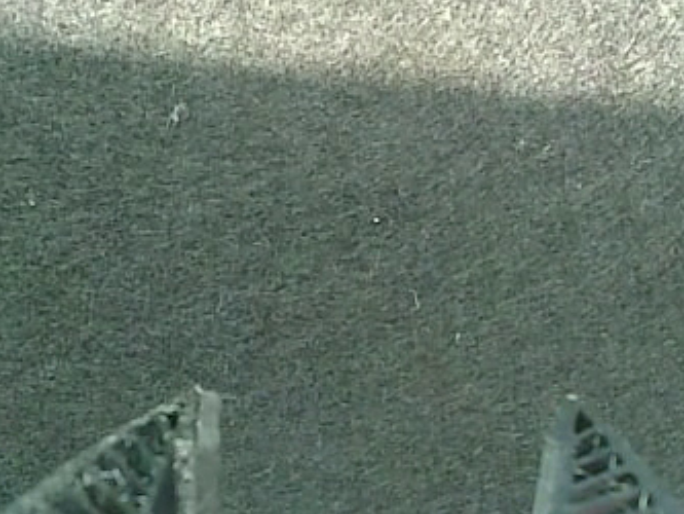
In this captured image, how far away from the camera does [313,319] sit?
0.214 metres

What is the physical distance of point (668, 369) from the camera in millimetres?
227

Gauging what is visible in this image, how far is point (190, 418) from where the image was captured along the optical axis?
0.125 metres

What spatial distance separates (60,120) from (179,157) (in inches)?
1.07

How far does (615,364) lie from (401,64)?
0.282 feet

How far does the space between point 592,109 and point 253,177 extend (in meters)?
0.076

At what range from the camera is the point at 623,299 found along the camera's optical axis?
223 millimetres

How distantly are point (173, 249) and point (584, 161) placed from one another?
94 millimetres

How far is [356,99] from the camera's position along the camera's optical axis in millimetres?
207

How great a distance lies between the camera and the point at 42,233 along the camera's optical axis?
204 millimetres

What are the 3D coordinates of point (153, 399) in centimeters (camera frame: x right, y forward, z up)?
(-4.4, 21.3, -3.3)

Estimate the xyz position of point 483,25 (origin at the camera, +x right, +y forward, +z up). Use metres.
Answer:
(0.030, 0.208, 0.050)

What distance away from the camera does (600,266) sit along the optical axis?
0.221 meters

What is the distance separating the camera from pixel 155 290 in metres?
0.209

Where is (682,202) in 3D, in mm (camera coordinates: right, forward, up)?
(76, 220, 12)

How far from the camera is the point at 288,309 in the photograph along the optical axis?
0.700ft

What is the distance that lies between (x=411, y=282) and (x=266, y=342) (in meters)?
0.036

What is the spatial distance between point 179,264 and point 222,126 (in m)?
0.032
